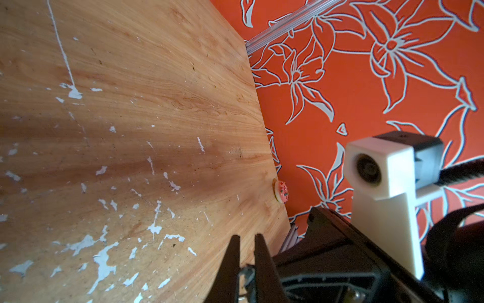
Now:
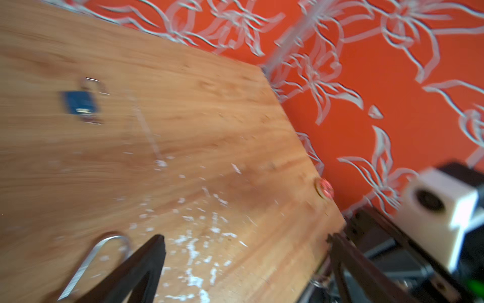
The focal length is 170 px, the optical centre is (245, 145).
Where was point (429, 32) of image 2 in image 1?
[404, 73]
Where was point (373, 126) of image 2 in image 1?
[337, 143]
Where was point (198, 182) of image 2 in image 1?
[140, 147]
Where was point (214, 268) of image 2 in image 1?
[140, 294]
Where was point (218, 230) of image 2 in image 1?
[160, 230]
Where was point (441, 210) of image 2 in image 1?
moved
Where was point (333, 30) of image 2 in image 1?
[327, 35]
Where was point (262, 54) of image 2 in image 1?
[251, 26]
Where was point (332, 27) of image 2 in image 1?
[327, 32]
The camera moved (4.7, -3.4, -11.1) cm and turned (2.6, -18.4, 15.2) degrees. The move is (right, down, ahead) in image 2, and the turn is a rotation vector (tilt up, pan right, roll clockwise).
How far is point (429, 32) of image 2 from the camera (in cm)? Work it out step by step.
In image 1: (404, 73)
Lens distortion: small, but non-square pixels can throw off triangulation
Depth ≈ 47.9 cm
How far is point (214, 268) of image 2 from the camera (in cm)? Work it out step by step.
In image 1: (140, 294)
Lens distortion: small, but non-square pixels can throw off triangulation
Depth ≈ 29.8 cm
